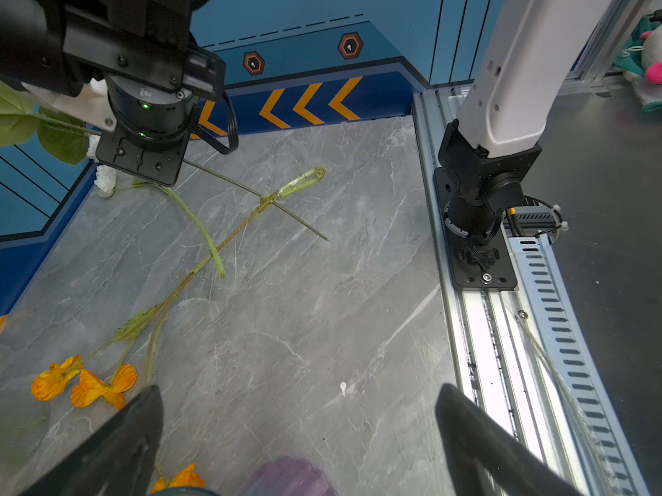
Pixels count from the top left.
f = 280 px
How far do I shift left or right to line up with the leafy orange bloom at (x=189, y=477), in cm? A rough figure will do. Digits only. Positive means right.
-12
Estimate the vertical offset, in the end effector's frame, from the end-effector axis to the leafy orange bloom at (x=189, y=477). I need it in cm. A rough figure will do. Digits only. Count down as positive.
26
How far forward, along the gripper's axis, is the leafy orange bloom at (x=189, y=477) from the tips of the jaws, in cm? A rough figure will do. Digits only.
10
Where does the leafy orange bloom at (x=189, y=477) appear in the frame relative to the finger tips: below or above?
below
